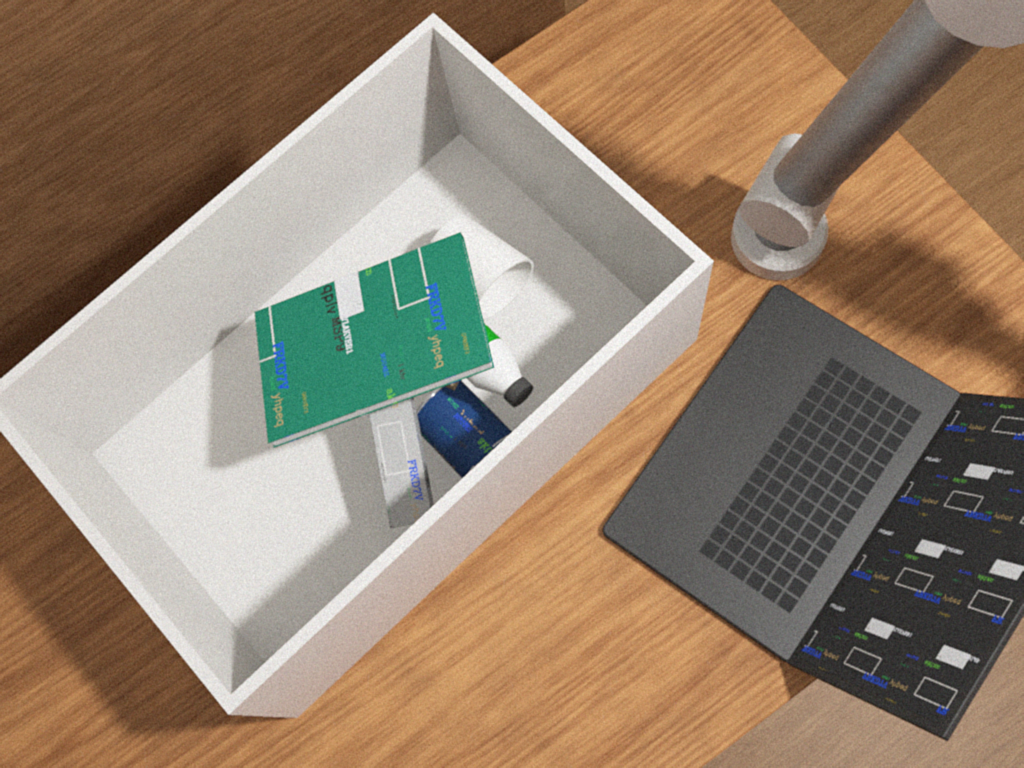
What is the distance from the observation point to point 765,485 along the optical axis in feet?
3.909

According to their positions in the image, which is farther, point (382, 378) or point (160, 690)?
point (160, 690)

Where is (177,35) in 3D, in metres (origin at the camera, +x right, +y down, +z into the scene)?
(-0.458, -0.477, 1.521)

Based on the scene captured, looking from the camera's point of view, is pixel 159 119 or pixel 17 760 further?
pixel 159 119

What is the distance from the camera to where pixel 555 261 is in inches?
51.20

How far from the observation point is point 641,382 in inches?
47.65

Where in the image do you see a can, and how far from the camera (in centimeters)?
(460, 427), 117.3 centimeters

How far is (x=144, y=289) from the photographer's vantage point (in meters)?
1.123

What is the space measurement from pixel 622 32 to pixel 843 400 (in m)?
0.539

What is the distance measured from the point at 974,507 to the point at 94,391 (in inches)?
35.82

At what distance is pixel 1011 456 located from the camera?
1086 millimetres

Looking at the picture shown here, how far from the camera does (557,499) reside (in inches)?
47.99

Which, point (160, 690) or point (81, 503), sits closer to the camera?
point (81, 503)

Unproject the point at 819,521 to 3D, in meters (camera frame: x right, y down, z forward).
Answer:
(0.325, 0.145, 1.174)

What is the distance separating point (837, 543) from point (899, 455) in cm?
11.8

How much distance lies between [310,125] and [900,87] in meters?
0.573

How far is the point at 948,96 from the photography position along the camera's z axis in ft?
7.140

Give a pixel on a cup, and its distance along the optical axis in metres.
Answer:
(490, 264), 1.211 metres

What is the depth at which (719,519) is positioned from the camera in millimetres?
1185
